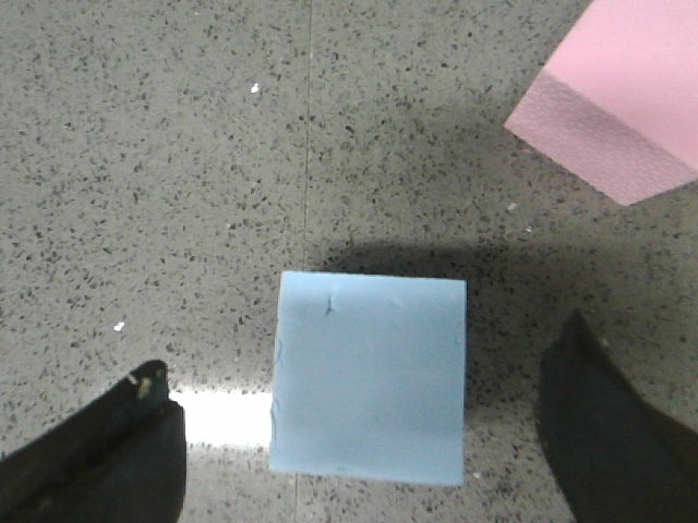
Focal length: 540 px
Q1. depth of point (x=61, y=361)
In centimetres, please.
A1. Maybe 23.1 centimetres.

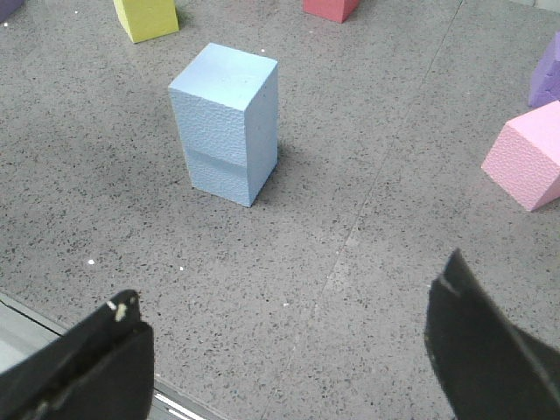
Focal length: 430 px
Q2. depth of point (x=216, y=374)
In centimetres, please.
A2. Maybe 29.8 centimetres.

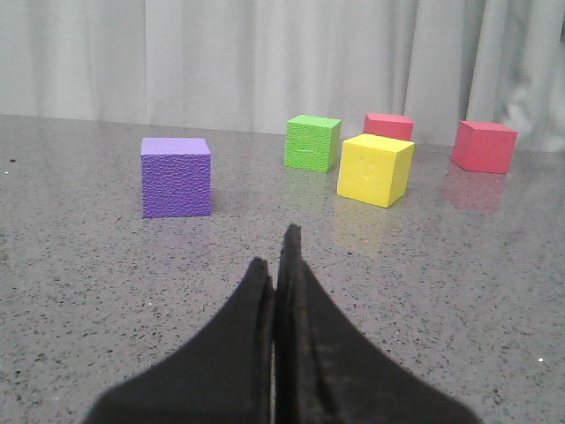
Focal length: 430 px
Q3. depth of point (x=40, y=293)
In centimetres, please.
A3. Maybe 27.6 centimetres.

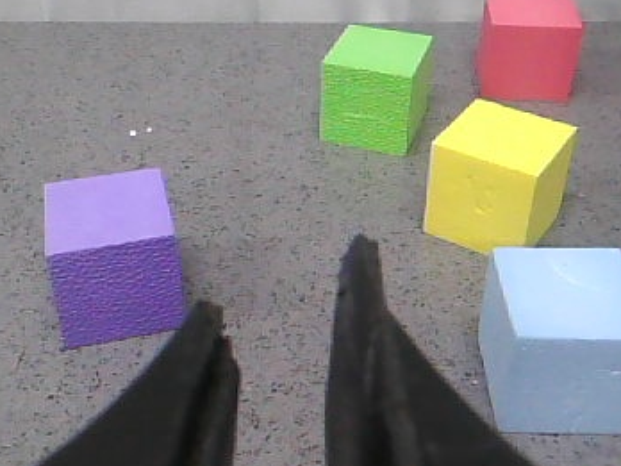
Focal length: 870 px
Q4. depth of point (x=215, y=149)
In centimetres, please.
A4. Maybe 58.2 centimetres.

